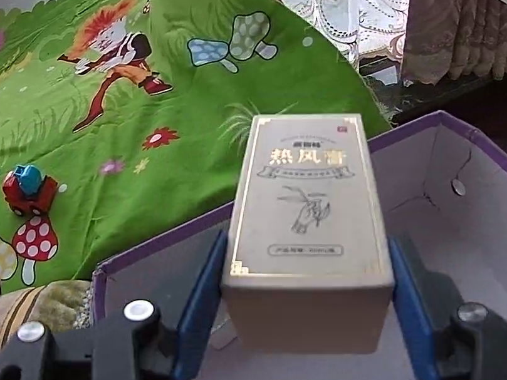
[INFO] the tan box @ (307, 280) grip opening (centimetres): 4.9
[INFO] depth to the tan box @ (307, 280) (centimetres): 10.3
